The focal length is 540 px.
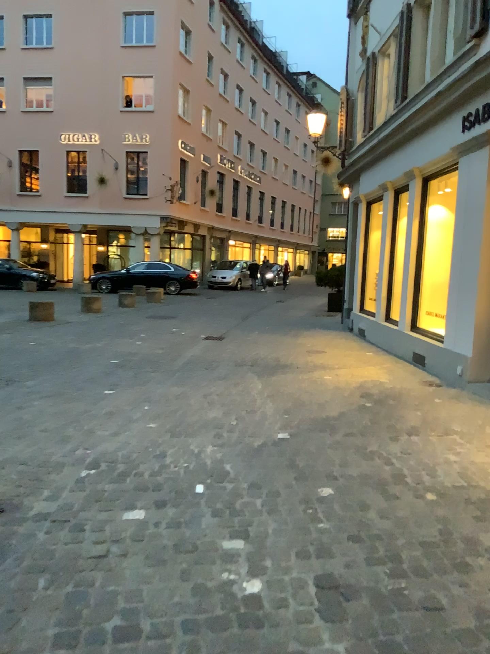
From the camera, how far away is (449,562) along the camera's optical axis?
7.75 feet

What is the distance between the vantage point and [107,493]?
9.84 feet

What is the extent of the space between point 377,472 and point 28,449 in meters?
2.32

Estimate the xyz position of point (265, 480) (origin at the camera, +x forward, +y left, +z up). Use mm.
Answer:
(3240, -129, -963)

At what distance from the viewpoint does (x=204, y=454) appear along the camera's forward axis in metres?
3.66

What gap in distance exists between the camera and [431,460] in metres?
3.62

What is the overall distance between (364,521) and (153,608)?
1.19 metres

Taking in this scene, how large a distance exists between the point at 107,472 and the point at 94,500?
40 centimetres

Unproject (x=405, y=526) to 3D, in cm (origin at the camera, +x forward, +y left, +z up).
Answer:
(268, -80, -102)

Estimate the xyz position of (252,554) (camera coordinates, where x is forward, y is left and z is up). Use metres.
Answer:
(2.40, -0.04, -1.04)

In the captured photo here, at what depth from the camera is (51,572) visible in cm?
222

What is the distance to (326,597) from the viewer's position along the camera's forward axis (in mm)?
2100

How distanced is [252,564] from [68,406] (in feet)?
9.42

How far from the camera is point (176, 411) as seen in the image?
4.68m

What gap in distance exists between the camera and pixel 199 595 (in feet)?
6.90

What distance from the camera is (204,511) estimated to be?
2.81m
